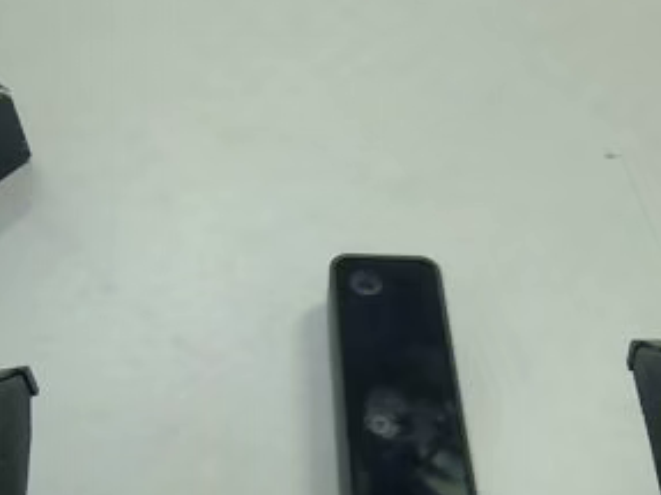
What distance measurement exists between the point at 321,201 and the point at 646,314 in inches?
3.78

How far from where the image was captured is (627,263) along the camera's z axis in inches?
7.86

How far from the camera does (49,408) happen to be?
150 mm

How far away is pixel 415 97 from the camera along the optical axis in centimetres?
23.6

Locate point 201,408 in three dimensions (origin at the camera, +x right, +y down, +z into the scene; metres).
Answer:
(-0.030, 0.036, 0.154)

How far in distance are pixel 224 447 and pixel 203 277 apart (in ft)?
0.158

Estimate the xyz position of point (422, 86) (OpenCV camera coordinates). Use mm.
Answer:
(30, -51, 240)

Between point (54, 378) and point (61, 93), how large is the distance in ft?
0.314

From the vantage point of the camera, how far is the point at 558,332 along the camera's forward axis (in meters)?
0.180

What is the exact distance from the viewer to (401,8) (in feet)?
0.876

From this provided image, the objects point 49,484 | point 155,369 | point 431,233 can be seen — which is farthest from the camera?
point 431,233

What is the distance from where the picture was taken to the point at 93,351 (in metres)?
0.161

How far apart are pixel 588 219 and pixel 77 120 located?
5.96 inches

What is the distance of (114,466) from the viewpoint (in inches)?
5.61

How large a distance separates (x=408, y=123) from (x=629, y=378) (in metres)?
0.104

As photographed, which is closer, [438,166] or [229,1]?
[438,166]

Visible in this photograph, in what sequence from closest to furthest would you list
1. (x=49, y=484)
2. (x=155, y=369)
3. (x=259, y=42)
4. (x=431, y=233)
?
(x=49, y=484)
(x=155, y=369)
(x=431, y=233)
(x=259, y=42)

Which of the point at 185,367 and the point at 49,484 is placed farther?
the point at 185,367

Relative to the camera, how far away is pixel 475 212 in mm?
205

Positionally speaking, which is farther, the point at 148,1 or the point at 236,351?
the point at 148,1

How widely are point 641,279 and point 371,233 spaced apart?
0.258ft

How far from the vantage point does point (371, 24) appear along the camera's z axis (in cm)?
25.8

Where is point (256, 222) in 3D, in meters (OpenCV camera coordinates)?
(-0.020, -0.006, 0.193)
